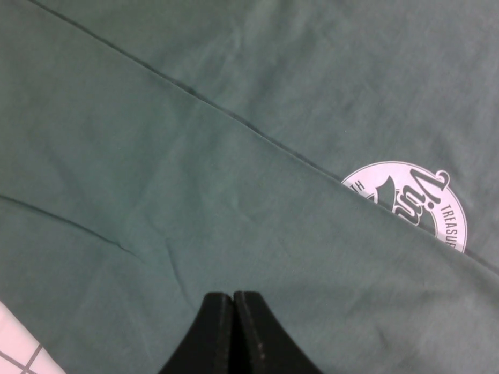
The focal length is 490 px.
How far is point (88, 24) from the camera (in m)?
0.302
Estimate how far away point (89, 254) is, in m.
0.288
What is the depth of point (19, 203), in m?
0.293
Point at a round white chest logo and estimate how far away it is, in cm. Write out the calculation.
Pixel: (407, 189)
Opposite edges: (402, 217), (428, 171)
Apparent span = sqrt((428 - 402)**2 + (217 - 171)**2) = 53 px
Real span ~ 3.2 cm
Distance = focal length * real span / apparent span = 490 * 3.2 / 53 = 29.6 cm
